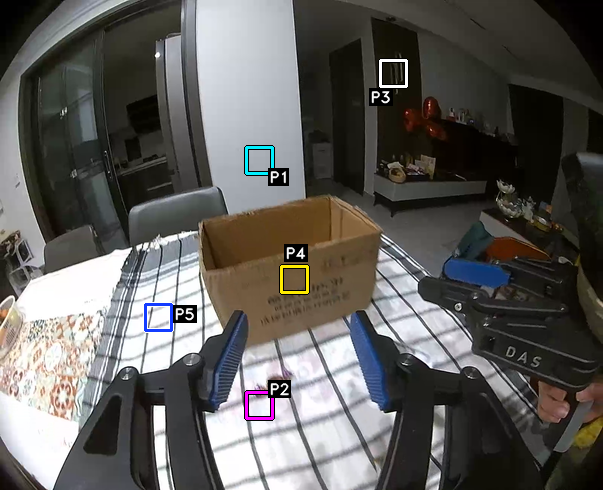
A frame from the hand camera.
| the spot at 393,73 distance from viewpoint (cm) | 172.6 |
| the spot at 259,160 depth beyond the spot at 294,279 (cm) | 104.8 |
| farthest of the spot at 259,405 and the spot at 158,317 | spot at 158,317 |
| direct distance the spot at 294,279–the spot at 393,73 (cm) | 264.3 |
